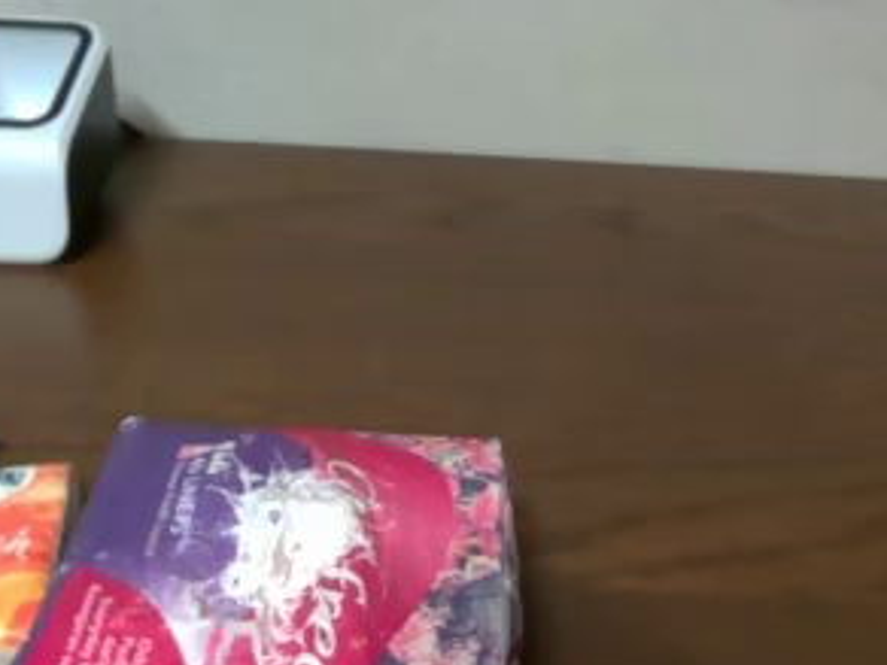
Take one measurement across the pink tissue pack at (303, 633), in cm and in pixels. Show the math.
Real size ≈ 11.2 cm
Edges: (34, 633), (517, 633)
Size in the image = 517 - 34 = 483 px
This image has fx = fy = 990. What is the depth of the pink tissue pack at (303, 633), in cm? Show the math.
Distance = focal length * real size / size in the image = 990 * 11.2 / 483 = 23.0 cm
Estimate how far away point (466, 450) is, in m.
0.29
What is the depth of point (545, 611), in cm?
31.0
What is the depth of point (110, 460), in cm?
28.3
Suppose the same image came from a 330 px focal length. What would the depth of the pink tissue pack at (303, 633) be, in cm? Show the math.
Distance = focal length * real size / size in the image = 330 * 11.2 / 483 = 7.7 cm
